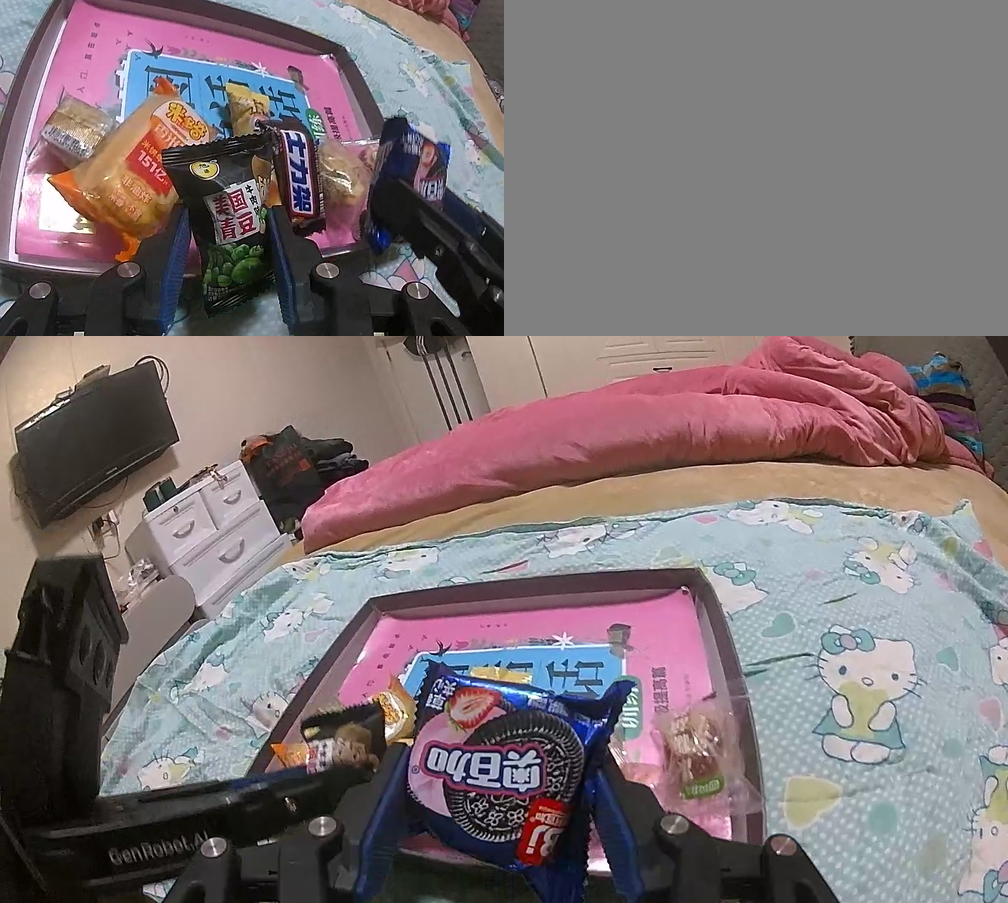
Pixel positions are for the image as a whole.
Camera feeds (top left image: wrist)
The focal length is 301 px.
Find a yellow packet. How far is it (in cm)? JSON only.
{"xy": [245, 107], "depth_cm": 20.7}
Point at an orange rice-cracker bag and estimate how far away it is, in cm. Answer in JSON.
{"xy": [136, 172], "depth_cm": 12.9}
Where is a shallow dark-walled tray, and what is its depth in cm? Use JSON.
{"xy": [9, 143], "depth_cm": 13.2}
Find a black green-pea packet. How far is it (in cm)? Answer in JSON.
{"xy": [233, 212], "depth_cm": 11.0}
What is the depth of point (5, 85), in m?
0.165
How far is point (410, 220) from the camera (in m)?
0.106
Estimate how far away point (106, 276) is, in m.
0.075
